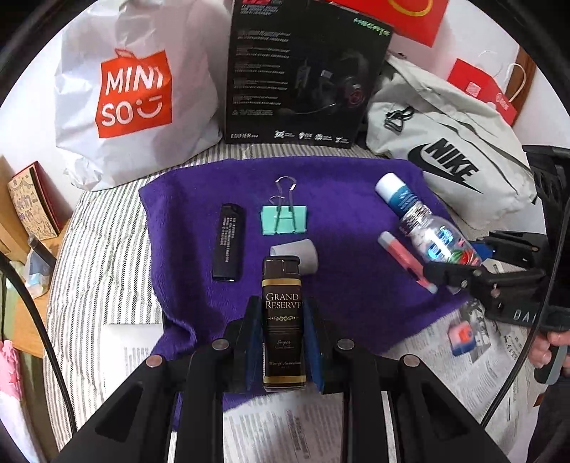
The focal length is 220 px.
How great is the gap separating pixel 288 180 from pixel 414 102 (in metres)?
0.256

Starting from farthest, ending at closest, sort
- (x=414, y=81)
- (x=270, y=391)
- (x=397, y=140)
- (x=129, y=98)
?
(x=397, y=140) > (x=414, y=81) > (x=129, y=98) > (x=270, y=391)

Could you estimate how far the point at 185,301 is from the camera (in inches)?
5.66

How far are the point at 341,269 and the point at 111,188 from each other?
305 millimetres

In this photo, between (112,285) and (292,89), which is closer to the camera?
(112,285)

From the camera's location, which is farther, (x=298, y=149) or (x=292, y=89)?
(x=298, y=149)

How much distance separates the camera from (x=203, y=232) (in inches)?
7.72

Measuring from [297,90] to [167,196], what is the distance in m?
0.213

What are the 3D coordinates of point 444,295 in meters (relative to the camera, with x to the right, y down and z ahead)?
(0.186, 0.054, 0.195)

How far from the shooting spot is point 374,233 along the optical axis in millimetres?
230

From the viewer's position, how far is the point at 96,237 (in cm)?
18.3

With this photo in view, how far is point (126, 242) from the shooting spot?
0.611 feet

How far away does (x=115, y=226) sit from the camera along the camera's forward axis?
19.4 centimetres

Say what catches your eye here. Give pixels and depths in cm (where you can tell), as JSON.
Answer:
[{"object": "white roll", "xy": [303, 255]}, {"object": "grey Nike bag", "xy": [449, 157], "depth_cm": 24.6}, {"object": "black-and-gold lighter", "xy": [283, 321], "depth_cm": 11.1}, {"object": "black box", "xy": [303, 71], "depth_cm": 21.3}, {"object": "mint binder clip", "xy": [284, 219], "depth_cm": 20.5}, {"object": "black stick", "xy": [229, 248], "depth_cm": 18.3}]

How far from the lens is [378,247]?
0.220 meters

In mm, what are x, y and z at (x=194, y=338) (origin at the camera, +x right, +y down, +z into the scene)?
(-55, 57, 121)

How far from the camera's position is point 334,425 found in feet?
0.410

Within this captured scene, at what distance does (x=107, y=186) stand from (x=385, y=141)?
426mm
